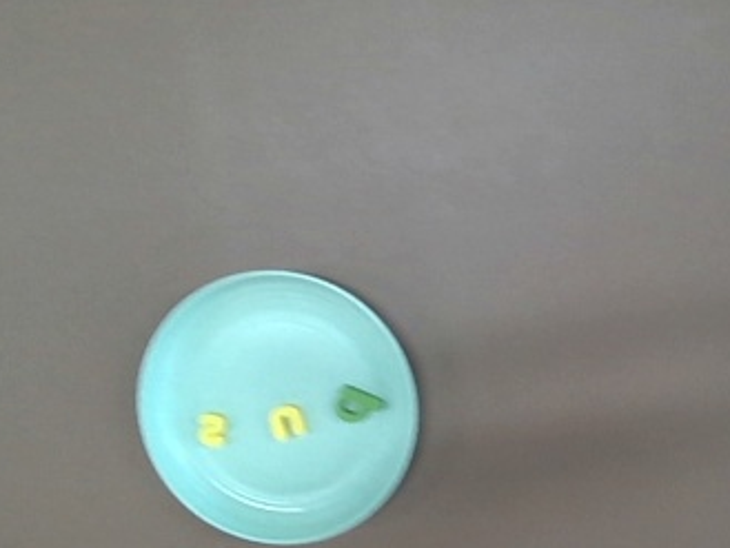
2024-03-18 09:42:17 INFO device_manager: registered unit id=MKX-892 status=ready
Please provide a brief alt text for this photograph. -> Three toy letters on a plate
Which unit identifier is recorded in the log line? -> MKX-892
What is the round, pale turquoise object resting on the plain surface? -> A plate
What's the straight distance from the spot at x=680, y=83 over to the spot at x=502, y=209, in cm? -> It comes to 14.4 cm.
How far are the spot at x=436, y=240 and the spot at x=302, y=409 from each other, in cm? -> I'd say 15.6 cm.
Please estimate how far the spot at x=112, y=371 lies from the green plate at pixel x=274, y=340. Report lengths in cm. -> That's roughly 12.8 cm.
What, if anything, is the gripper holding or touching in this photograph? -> No gripper is visible
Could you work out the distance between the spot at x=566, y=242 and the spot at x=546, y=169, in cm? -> approx 5.2 cm
